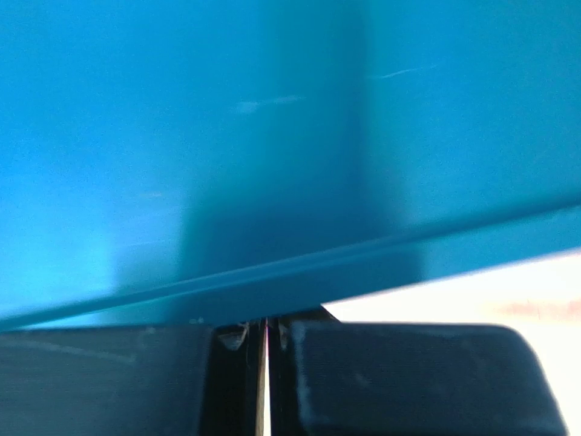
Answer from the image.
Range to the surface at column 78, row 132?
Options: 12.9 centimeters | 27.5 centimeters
12.9 centimeters
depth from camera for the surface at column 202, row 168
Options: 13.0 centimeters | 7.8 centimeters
13.0 centimeters
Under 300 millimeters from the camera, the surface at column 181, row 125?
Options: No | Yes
Yes
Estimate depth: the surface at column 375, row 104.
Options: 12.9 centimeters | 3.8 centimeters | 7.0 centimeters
12.9 centimeters
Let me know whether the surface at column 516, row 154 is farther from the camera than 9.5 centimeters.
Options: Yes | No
Yes
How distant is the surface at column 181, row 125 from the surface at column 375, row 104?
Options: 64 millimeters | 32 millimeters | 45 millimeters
64 millimeters
